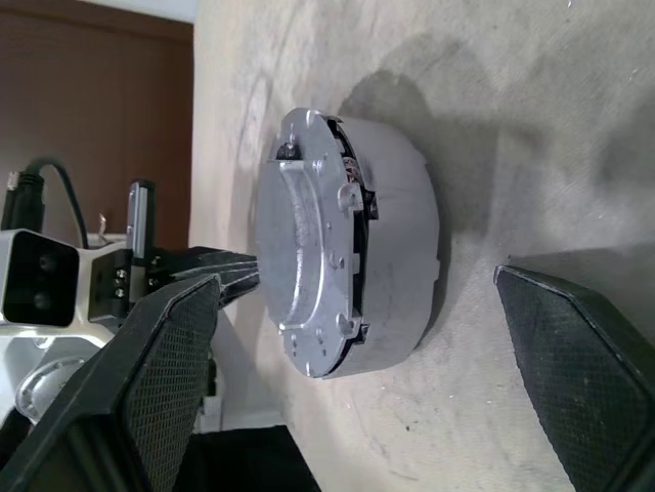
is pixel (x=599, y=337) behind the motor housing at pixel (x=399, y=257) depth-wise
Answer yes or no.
No
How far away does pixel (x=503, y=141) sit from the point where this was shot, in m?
0.098 metres
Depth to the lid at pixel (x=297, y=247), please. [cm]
11.6 centimetres
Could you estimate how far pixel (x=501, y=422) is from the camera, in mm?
100 millimetres
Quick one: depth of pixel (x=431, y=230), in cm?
10.9 centimetres
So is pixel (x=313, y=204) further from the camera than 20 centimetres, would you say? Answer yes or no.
No
